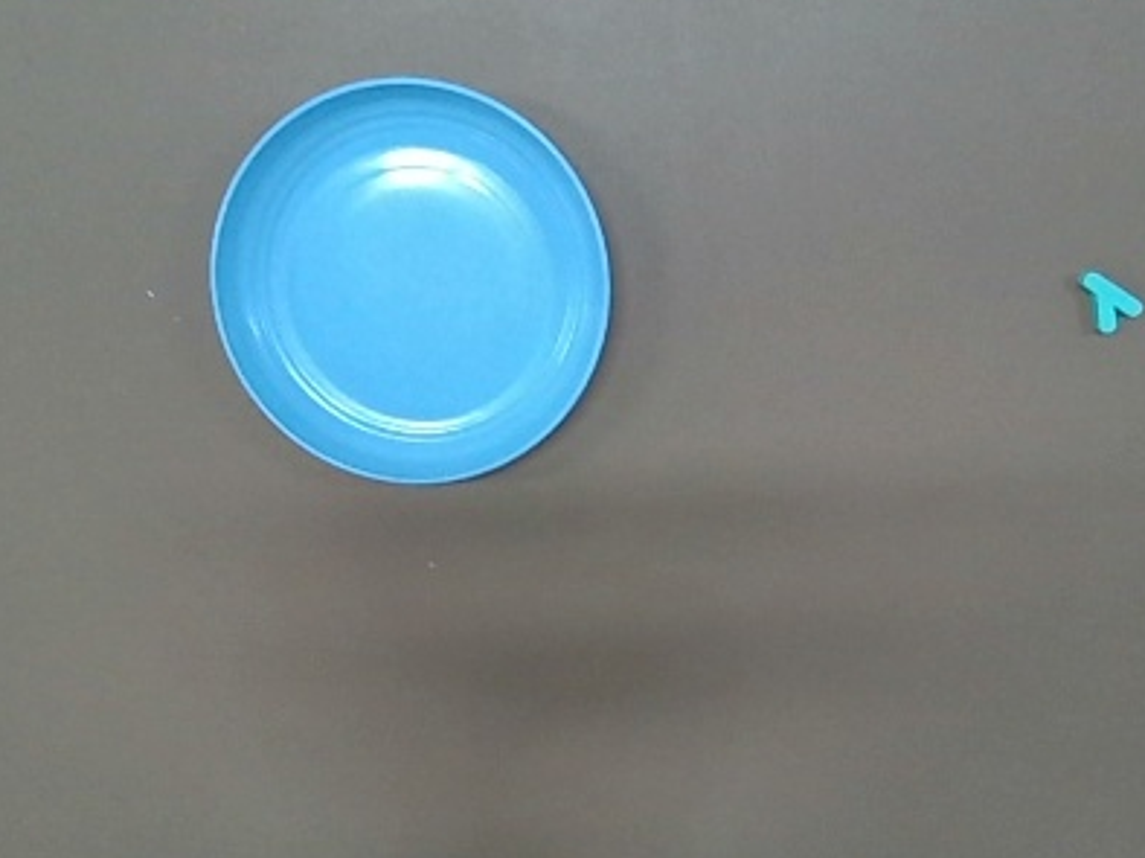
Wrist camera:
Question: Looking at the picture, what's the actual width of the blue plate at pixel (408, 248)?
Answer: ~19.5 cm

